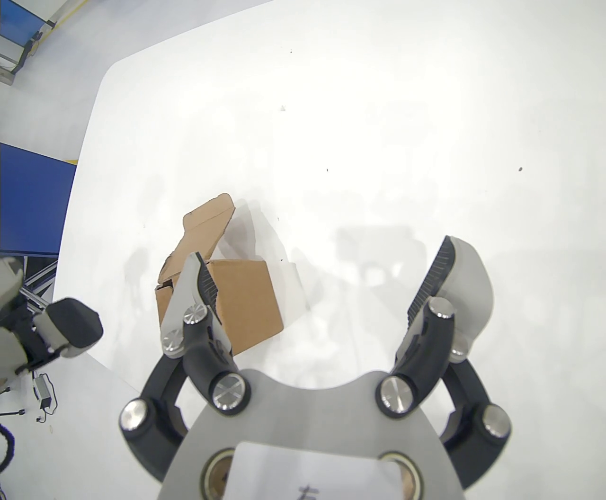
Please tell me whether the spot at pixel (x=210, y=69) or the spot at pixel (x=409, y=16) is farther from the camera.
spot at pixel (x=210, y=69)
Estimate the distance from the camera to the spot at pixel (x=86, y=183). I need it in m. No need to be exact.
0.44
depth of the spot at pixel (x=71, y=105)
I need it in m. No need to be exact.
2.08
